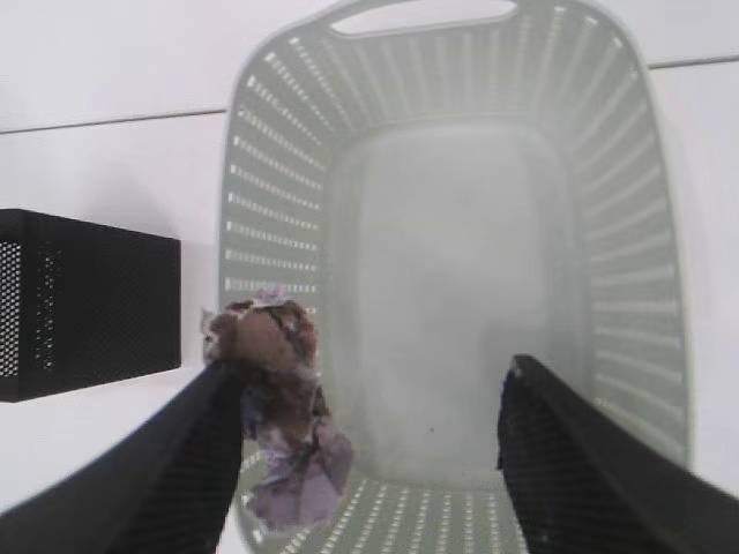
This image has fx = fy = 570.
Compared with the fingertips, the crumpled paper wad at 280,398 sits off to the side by 0.018 metres to the left.
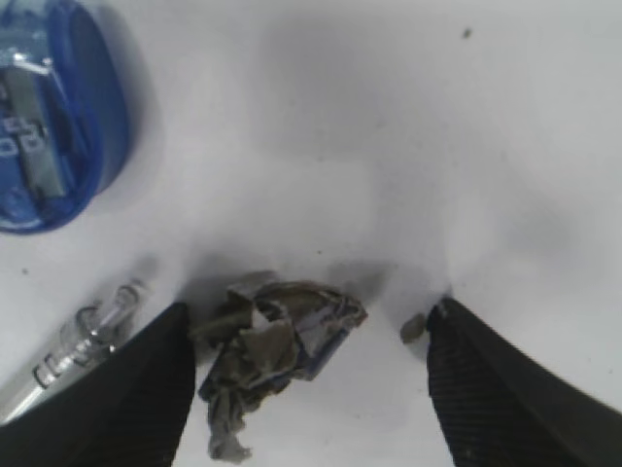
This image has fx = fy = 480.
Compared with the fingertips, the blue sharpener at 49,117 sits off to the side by 0.043 metres to the left.
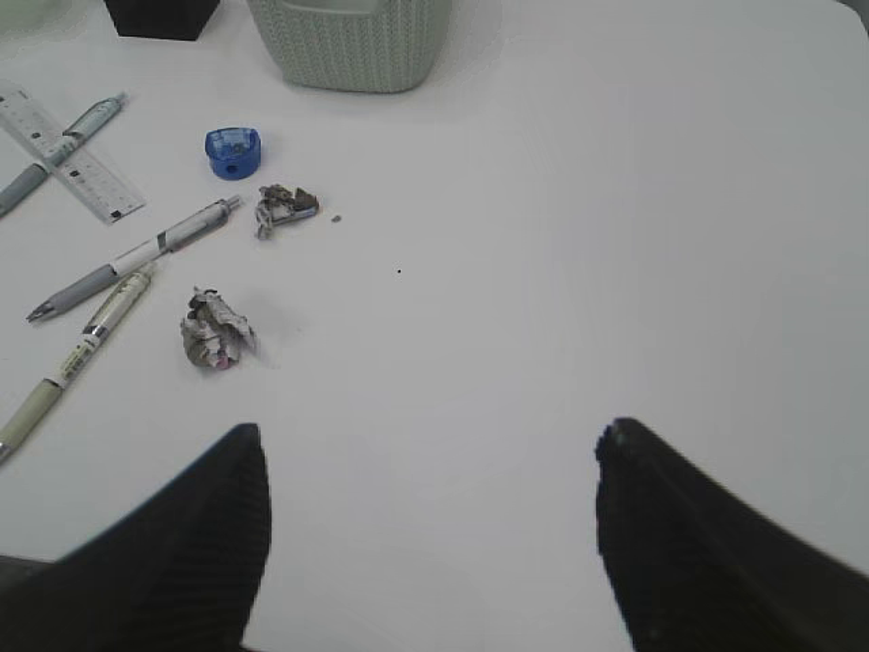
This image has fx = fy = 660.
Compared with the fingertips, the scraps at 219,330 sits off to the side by 0.115 metres to the left.
